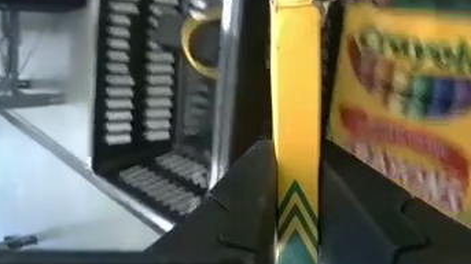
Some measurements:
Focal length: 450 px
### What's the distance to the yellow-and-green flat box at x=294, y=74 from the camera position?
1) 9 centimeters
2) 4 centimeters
1)

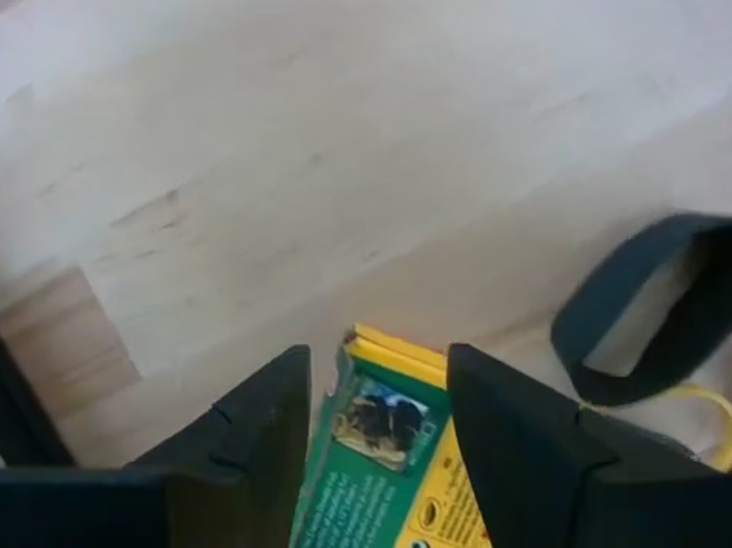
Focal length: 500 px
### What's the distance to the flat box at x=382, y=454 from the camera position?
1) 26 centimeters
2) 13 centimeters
2)

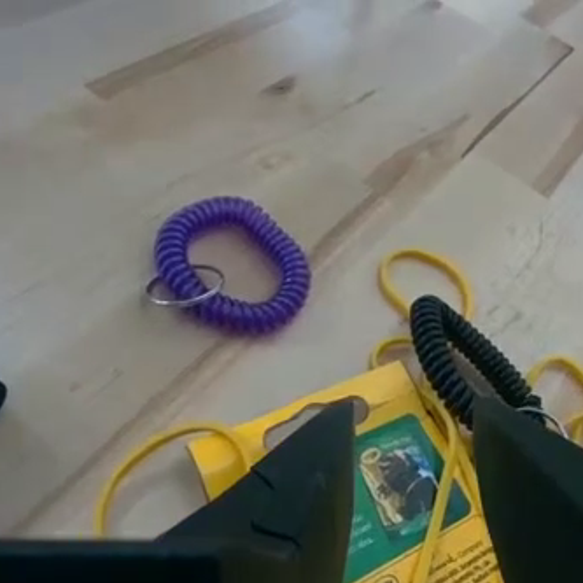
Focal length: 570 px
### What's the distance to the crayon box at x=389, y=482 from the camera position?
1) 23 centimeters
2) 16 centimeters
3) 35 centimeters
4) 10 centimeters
2)

